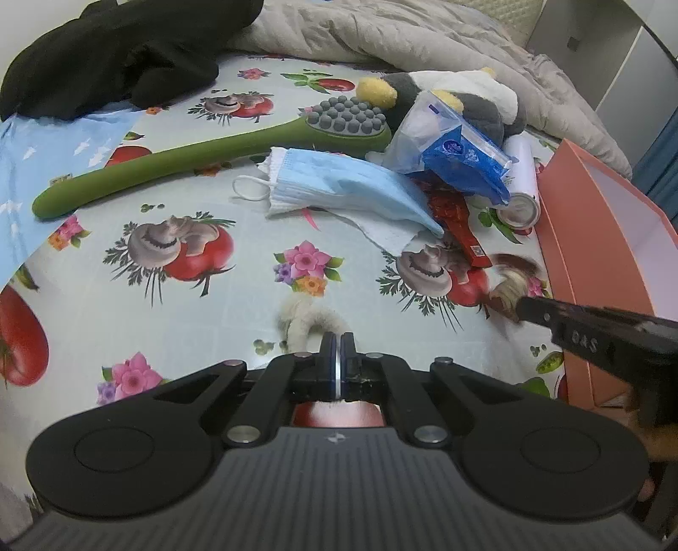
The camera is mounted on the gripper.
Query: i need the depth for the green massage brush at (191,153)
Roughly is fine. Use a full sentence.
Result: The camera sees the green massage brush at (191,153) at a depth of 30 centimetres.
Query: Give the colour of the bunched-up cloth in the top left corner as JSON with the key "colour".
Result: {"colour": "black"}
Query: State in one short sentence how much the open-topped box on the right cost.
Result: I can't tell from the photo how much the box cost.
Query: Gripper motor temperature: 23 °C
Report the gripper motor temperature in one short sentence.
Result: The gripper motor temperature is 23 °C.
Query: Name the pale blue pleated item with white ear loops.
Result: A disposable face mask
